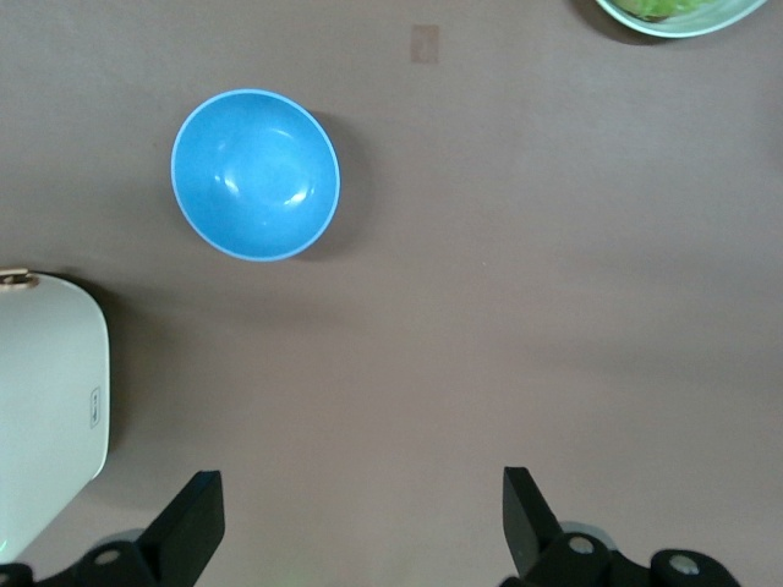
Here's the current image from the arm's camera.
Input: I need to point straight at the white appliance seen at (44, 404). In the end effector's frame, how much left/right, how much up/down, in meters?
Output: left by 0.274 meters, down by 0.042 meters
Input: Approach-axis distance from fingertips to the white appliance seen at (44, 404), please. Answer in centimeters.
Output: 21.3 centimeters
